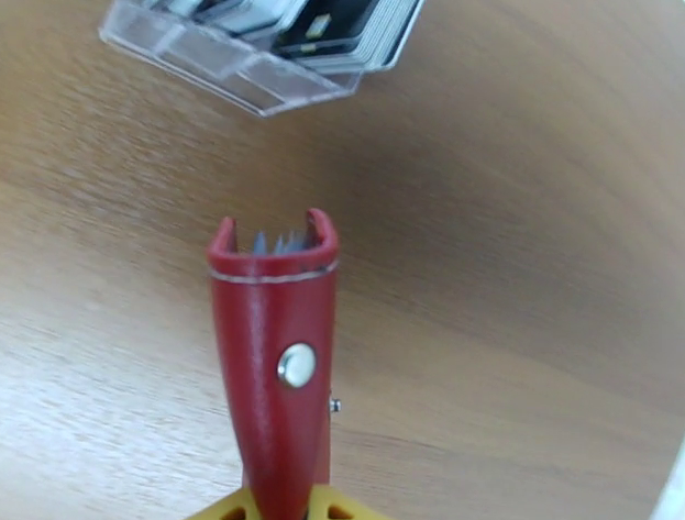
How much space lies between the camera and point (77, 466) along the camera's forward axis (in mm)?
185

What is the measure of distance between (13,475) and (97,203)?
152 millimetres

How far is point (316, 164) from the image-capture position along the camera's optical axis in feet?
0.710

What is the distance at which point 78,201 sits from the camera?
0.597 feet

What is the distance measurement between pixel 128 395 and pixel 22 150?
0.415ft

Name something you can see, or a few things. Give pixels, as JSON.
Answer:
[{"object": "clear slotted stand", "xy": [229, 63]}]

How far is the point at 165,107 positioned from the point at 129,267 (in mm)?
75

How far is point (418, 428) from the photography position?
0.795 ft

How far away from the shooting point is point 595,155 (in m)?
0.278

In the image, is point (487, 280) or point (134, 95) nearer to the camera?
point (134, 95)

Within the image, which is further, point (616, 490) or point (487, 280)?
point (616, 490)

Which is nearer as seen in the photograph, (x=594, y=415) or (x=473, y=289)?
(x=473, y=289)

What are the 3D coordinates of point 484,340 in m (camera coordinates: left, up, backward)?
(-0.081, -0.045, -0.253)

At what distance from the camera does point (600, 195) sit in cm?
28.1

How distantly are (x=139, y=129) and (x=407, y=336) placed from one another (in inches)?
6.54

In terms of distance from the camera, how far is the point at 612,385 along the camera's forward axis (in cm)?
30.1

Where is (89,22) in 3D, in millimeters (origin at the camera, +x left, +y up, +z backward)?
(120, 117, -177)

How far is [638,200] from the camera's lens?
299 millimetres
